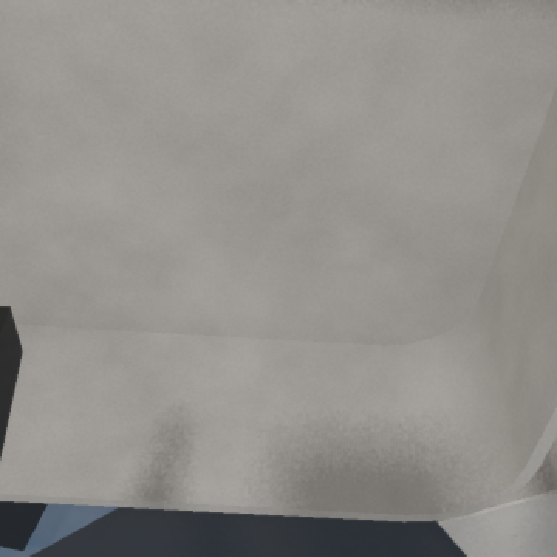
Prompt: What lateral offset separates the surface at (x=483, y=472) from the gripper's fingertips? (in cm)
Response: Right by 5.1 centimeters.

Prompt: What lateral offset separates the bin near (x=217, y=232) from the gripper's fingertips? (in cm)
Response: Left by 2.7 centimeters.

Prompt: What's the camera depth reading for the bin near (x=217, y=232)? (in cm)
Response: 25.4 centimeters.

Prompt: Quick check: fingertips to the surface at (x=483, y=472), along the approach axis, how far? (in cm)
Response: 5.2 centimeters.

